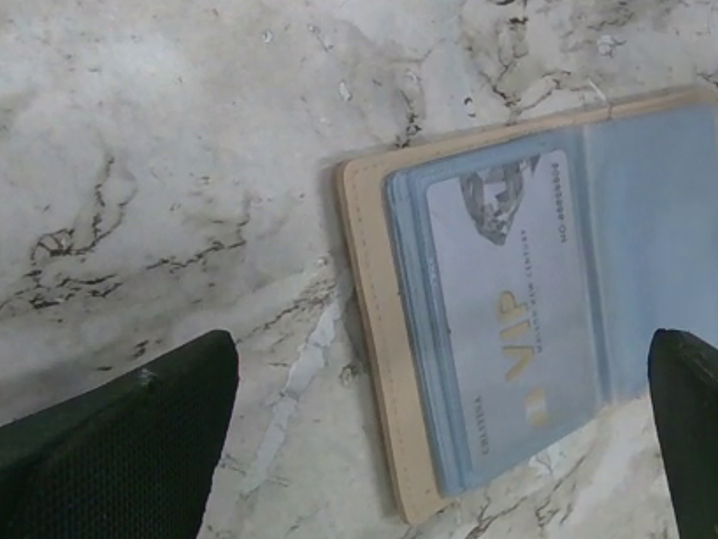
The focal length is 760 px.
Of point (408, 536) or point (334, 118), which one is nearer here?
point (334, 118)

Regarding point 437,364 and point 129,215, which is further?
point 437,364

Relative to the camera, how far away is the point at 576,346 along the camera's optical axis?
9.26 inches

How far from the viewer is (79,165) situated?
0.171 m

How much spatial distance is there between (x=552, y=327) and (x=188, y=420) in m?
0.132

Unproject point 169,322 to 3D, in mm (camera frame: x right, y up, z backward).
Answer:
(-43, -12, -184)

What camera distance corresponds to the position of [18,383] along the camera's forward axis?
171 millimetres

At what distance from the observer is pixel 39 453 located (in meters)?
0.091

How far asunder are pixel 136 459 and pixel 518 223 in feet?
0.451

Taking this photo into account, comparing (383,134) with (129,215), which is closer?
(129,215)

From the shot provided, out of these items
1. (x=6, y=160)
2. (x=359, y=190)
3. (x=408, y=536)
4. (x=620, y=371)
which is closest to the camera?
(x=6, y=160)

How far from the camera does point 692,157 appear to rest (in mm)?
248

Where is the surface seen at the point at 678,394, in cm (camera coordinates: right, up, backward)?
(5.4, -2.1, -12.3)

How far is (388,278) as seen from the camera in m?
0.203

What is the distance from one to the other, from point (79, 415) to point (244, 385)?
9.2 cm

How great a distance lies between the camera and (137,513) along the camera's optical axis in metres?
0.112

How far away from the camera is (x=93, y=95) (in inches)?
6.73

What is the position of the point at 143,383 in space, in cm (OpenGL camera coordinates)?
(-3.1, -1.7, -11.7)

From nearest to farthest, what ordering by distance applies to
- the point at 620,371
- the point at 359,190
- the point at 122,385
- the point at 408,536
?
1. the point at 122,385
2. the point at 359,190
3. the point at 408,536
4. the point at 620,371

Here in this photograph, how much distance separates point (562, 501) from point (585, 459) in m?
0.017

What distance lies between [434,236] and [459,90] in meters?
0.045

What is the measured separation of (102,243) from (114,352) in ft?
0.080

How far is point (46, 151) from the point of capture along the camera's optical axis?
16.8cm
